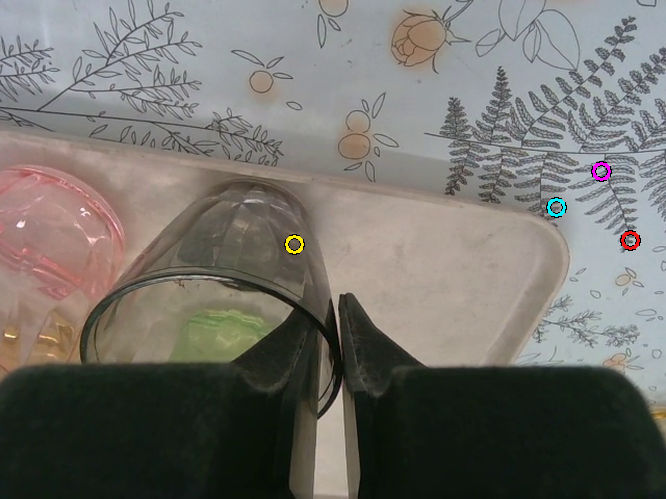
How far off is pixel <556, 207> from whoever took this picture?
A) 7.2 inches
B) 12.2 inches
A
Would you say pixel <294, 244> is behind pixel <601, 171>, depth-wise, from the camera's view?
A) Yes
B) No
B
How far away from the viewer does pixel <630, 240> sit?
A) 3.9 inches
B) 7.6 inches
B
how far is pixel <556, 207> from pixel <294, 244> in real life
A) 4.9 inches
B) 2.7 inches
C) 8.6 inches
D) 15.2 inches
A
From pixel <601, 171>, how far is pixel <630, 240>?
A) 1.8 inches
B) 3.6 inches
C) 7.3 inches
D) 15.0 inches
A
